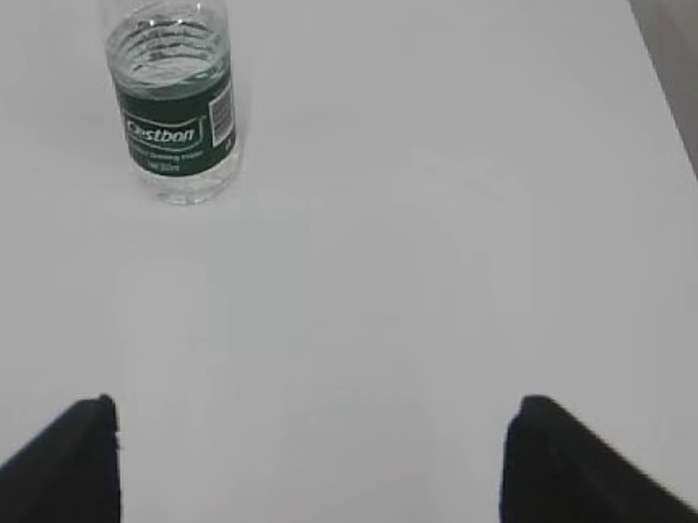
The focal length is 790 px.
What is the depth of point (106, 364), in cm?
37.8
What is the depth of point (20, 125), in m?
0.47
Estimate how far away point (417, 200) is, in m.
0.44
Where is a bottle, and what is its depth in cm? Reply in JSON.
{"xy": [164, 12], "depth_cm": 35.3}
